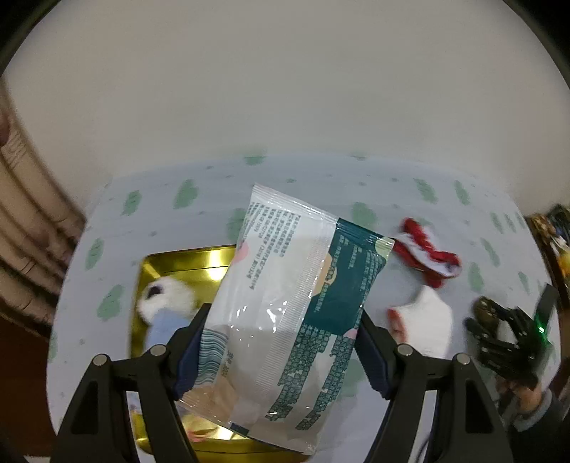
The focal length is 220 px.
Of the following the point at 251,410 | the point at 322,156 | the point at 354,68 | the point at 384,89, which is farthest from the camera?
the point at 322,156

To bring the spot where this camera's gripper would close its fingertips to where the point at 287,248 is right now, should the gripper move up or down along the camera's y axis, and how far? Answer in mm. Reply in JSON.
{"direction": "up", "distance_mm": 34}

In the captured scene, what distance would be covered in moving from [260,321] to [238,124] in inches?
14.55

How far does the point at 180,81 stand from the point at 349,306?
40.1cm

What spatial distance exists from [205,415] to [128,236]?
34.4 centimetres

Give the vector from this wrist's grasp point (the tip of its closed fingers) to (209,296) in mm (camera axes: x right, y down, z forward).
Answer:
(-91, 29, 132)

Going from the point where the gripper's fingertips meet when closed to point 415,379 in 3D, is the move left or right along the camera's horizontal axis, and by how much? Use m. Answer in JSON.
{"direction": "right", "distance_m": 0.045}

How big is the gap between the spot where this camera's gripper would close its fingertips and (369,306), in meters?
0.173

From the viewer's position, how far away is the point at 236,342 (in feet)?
0.289

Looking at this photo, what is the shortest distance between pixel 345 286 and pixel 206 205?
30.4 centimetres

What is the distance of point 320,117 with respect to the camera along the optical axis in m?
0.345

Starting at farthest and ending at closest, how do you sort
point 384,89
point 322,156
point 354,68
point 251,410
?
point 322,156, point 384,89, point 354,68, point 251,410

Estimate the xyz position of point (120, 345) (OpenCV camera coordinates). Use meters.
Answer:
(-0.220, 0.136, 0.217)

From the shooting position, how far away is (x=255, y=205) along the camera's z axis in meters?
0.108

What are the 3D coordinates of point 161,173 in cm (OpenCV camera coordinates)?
(-25.0, -15.0, 39.3)

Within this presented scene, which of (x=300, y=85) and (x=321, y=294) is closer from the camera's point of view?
(x=321, y=294)

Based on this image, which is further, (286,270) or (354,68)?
(354,68)

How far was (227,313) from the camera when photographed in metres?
0.092

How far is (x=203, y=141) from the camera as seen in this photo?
1.229 ft

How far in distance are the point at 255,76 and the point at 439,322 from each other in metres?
0.445

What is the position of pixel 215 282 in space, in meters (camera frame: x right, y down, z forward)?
(-0.085, 0.047, 0.273)

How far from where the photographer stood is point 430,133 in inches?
13.56

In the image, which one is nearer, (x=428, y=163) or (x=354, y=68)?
(x=354, y=68)

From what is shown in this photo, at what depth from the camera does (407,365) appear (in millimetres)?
61

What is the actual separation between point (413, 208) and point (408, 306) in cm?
19.9

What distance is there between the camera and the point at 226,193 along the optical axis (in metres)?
0.357

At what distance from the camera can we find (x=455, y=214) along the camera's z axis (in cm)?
34.0
